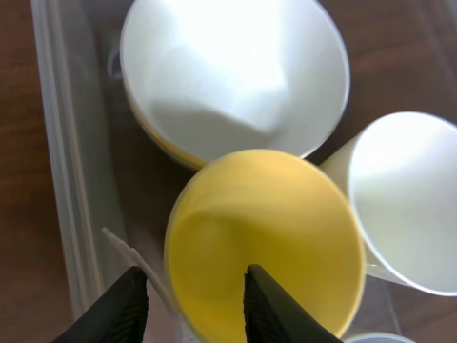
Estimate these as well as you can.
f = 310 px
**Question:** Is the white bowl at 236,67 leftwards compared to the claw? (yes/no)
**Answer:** No.

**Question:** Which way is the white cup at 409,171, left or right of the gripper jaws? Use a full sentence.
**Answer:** The lateral correction needed for the white cup at 409,171 is to the right.

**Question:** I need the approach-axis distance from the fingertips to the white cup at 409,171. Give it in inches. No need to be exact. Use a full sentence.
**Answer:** Depth-wise, along the approach, the white cup at 409,171 lies in front of the fingers by 3in.

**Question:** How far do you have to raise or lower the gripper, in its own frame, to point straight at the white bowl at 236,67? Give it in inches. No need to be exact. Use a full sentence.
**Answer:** The TCP, moving up or down in the gripper's frame to center on the white bowl at 236,67, needs to go 2in up.

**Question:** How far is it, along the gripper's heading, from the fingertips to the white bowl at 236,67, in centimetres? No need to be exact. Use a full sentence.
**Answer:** Projected onto the approach axis, the distance from the fingertips to the white bowl at 236,67 comes to 14cm.

